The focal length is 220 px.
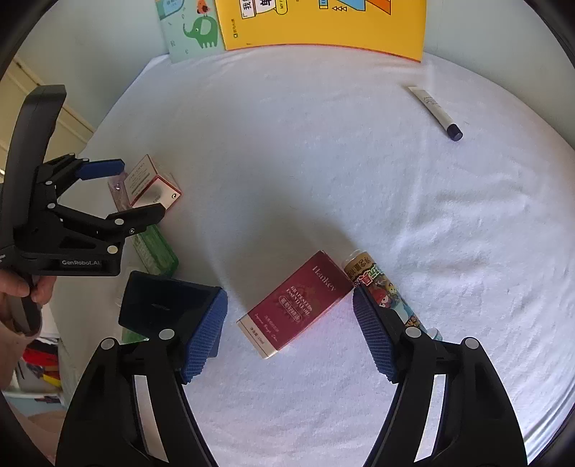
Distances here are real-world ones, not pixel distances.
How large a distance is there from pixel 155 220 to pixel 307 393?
0.17 metres

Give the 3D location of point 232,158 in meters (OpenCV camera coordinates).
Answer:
(-0.053, -0.070, 0.190)

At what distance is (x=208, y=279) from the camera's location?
15.9 cm

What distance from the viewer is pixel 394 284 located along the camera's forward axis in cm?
13.1

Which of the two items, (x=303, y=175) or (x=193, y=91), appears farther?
(x=193, y=91)

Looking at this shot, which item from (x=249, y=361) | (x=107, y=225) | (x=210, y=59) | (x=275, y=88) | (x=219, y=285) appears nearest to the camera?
(x=107, y=225)

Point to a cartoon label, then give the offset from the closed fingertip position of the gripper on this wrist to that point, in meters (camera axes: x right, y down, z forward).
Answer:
(380, 287), offset (0.049, -0.008, -0.015)

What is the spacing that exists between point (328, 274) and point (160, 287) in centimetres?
12.0

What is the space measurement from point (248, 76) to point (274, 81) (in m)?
0.05

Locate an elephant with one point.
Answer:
[194,32]

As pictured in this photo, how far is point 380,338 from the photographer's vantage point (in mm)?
77

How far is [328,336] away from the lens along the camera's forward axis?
0.13 meters

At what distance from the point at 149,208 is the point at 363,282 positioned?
15.8 centimetres

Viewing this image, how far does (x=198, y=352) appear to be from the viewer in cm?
7.4

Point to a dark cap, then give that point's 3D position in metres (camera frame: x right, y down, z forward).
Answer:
(455, 132), at (0.148, -0.092, 0.144)

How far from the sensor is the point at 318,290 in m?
0.11

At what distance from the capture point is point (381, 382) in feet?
0.37

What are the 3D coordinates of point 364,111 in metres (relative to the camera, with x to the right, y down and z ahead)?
(0.069, -0.116, 0.177)

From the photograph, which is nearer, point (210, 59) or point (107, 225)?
point (107, 225)

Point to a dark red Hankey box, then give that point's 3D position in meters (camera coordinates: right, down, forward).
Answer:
[298,305], at (0.004, 0.037, 0.114)

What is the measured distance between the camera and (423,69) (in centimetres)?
18.5
